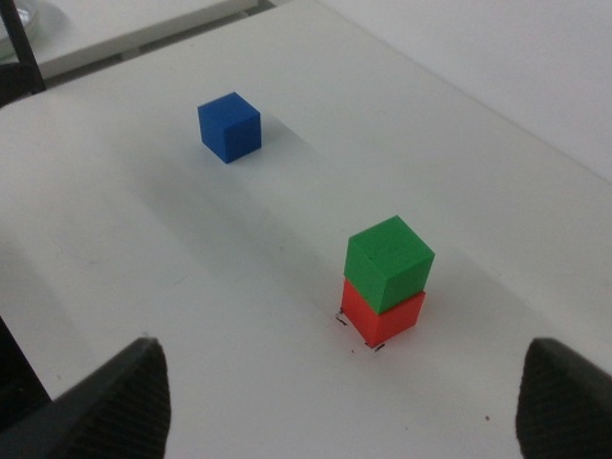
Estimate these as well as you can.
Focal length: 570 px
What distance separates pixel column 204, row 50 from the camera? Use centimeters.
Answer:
Roughly 80.3 centimeters from the viewpoint.
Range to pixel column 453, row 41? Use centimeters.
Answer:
Around 75.0 centimeters.
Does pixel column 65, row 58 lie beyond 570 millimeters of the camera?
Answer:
yes
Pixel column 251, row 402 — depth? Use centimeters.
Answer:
46.5 centimeters, roughly.
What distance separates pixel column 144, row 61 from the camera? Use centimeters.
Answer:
I'd say 77.3 centimeters.
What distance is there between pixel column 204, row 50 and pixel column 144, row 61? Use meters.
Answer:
Roughly 0.084 meters.
